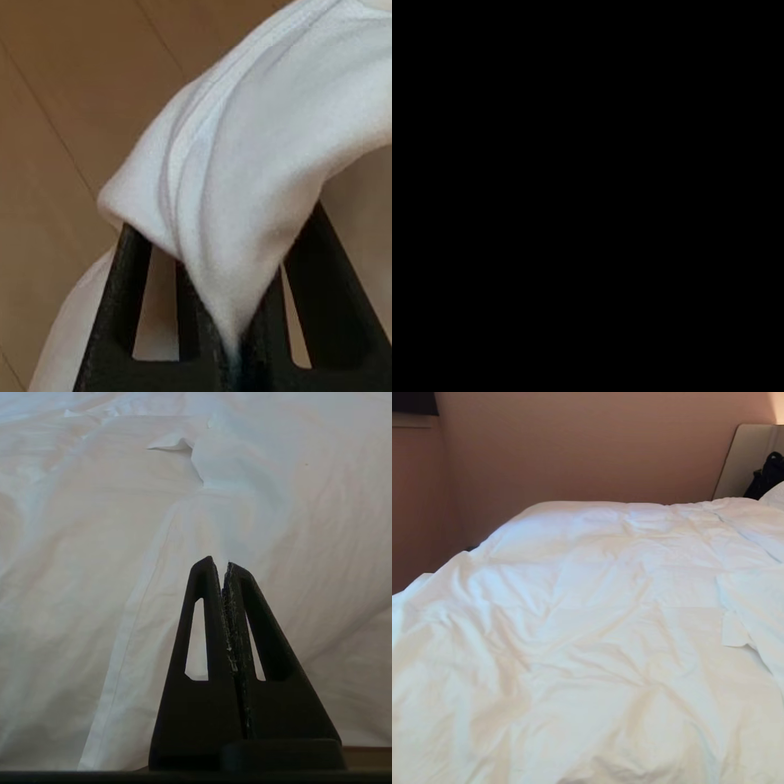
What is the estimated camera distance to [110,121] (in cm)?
96.9

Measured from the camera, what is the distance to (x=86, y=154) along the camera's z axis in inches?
37.39

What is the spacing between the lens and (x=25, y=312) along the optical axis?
88.9 centimetres

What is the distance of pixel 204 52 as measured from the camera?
1029 mm

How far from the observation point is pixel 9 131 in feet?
3.048

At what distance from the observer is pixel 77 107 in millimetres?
960

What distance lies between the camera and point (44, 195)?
3.030 feet
